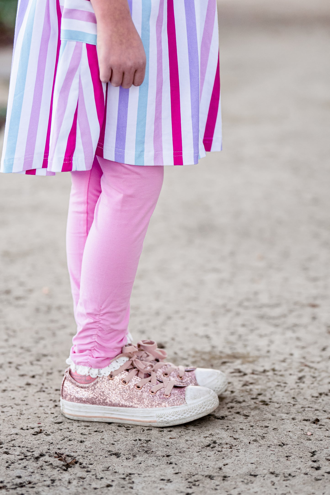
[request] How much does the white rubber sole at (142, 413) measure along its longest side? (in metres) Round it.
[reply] 0.20 m
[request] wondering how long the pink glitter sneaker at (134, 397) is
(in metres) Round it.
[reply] 0.21 m
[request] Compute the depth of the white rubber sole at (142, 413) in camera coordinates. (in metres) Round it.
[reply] 1.13 m
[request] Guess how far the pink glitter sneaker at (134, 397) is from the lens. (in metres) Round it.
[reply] 1.14 m
